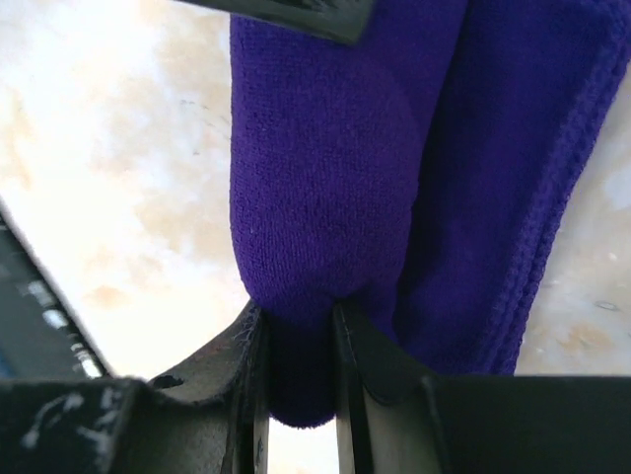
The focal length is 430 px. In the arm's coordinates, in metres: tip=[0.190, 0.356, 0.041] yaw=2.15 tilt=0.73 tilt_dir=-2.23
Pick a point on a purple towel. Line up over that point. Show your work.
Purple towel: pixel (413, 135)
Going straight down, the gripper lands at: (329, 276)
Error right in the picture ≈ 0.034 m
Error up in the picture ≈ 0.054 m
Picture right, in the arm's axes = (cos(yaw), sin(yaw)) = (cos(2.15), sin(2.15)) = (-0.547, 0.837)
Picture up, in the arm's axes = (-sin(yaw), cos(yaw)) = (-0.837, -0.547)
Move = error right × picture right + error up × picture up = 0.034 × (-0.547, 0.837) + 0.054 × (-0.837, -0.547) = (-0.064, -0.001) m
New position = tip + move = (0.190, 0.356) + (-0.064, -0.001) = (0.126, 0.355) m
Distance to move = √((-0.064)² + (-0.001)²) = 0.064 m
Lined up before moving (within 0.02 m)? 0.064 ≥ 0.02, so no
